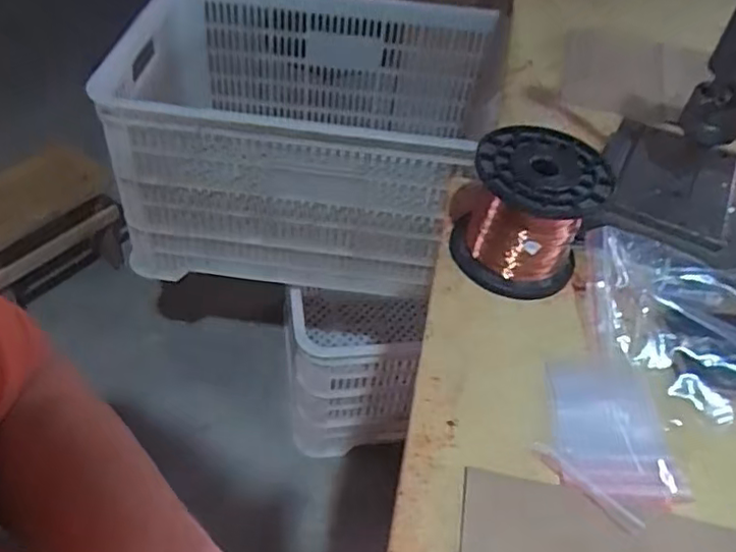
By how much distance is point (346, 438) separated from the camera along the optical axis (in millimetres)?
1163

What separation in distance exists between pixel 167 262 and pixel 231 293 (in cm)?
29.1

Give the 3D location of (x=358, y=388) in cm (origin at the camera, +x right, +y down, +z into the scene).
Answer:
(-1.6, 18.8, 106.5)

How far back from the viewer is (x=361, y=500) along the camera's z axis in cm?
110.4

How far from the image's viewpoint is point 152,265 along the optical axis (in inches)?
37.90

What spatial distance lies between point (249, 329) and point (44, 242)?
1.632 feet

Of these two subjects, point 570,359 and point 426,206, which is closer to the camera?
point 570,359

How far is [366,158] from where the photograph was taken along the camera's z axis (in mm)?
825

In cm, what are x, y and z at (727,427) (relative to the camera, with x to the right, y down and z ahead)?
(23.1, 9.7, 41.9)

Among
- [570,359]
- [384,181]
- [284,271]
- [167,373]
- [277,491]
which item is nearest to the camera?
[570,359]

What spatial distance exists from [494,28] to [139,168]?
73.4 centimetres

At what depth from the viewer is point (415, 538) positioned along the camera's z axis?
0.343 m

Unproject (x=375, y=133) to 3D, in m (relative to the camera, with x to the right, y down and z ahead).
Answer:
(0.008, -0.175, 0.786)

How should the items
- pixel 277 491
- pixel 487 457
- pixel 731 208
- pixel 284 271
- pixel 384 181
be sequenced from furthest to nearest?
pixel 277 491
pixel 284 271
pixel 384 181
pixel 731 208
pixel 487 457

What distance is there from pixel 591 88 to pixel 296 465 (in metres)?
0.810

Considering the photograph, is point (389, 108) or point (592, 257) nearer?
point (592, 257)

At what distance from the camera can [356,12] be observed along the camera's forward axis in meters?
1.132

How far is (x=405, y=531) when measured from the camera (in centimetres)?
34.6

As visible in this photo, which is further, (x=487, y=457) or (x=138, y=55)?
(x=138, y=55)

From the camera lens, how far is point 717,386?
427 millimetres

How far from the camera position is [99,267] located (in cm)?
137.8

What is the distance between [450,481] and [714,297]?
0.854 feet
